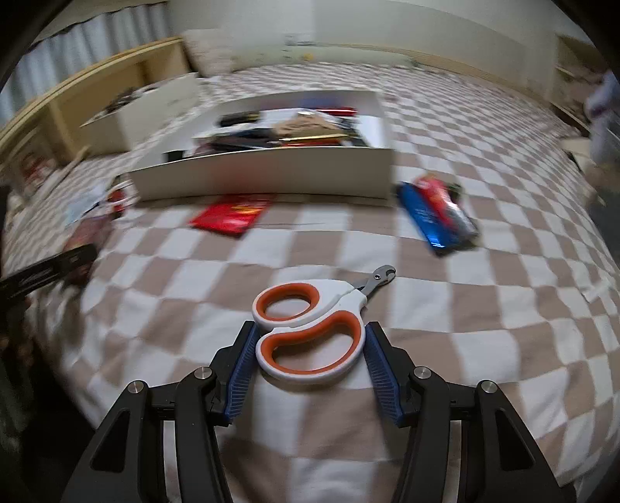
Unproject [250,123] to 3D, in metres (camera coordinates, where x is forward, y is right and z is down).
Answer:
(0.304, -0.093, -0.214)

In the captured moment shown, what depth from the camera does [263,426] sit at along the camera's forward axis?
0.093 meters

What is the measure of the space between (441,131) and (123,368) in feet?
1.604

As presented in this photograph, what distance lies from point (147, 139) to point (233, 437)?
643mm

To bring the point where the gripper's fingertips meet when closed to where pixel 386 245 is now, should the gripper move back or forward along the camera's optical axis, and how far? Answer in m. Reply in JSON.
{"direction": "forward", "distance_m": 0.036}

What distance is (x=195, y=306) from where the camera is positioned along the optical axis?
0.459ft

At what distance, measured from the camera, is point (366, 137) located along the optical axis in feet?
0.950

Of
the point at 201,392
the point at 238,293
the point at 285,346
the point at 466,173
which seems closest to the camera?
the point at 201,392

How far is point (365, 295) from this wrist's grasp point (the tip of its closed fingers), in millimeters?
37

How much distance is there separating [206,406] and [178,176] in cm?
22.8

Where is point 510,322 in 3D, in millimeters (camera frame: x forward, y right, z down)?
(112, 127, 36)

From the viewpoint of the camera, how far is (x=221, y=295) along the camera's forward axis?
0.476 feet

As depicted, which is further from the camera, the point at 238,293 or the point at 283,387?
the point at 238,293

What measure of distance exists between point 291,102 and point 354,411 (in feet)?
1.477

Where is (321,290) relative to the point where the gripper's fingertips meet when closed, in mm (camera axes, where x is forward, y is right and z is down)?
(4, 4, -23)

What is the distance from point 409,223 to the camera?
0.587 feet

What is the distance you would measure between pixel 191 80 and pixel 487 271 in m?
0.802

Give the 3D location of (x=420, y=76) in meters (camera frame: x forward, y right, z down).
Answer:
(0.641, 0.420, -0.741)

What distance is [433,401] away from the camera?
0.060 metres

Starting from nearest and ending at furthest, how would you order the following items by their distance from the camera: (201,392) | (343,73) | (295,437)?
(201,392) < (295,437) < (343,73)

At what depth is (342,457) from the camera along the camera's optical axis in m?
0.081

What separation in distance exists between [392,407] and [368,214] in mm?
151

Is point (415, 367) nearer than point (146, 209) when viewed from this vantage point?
Yes

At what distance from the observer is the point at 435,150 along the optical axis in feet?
0.855

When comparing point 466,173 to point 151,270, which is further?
point 466,173

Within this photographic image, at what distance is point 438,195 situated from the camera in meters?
0.177

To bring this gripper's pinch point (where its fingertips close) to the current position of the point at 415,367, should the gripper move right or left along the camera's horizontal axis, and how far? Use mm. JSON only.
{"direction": "right", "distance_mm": 38}
